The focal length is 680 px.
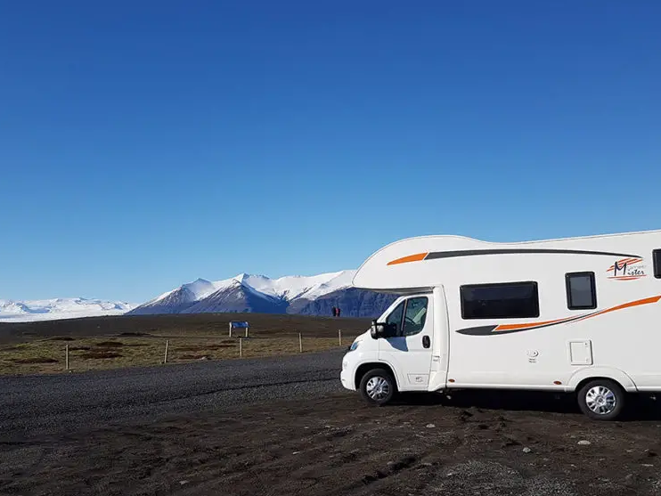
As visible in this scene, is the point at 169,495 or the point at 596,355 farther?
the point at 596,355

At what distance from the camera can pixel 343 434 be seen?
36.0 feet

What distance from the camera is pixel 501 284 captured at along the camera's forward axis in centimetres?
1275

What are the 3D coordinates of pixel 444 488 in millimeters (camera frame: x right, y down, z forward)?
(1278, 2687, 7569)

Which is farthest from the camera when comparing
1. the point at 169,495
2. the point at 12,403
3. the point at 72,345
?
the point at 72,345

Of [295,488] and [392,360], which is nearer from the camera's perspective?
[295,488]

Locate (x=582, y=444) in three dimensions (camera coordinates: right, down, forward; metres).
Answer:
(3.67, 2.88, 9.89)

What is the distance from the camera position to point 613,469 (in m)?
8.34

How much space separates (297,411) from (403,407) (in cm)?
216

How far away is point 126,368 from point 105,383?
8.08 metres

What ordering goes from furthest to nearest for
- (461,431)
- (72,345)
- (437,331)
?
1. (72,345)
2. (437,331)
3. (461,431)

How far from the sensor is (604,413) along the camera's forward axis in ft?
38.7

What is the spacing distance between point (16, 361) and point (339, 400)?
26.0 meters

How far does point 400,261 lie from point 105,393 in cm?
995

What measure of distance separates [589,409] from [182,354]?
30410 millimetres

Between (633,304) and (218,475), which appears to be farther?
(633,304)

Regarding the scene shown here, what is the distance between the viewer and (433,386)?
1329cm

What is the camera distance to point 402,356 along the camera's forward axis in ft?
44.9

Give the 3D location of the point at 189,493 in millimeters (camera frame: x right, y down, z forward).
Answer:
(-1571, 2741, 7576)

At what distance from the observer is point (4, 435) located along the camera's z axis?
475 inches

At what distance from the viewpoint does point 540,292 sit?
12.4 meters

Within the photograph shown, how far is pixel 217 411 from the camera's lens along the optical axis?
14.3m

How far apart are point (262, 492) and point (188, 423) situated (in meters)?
5.65
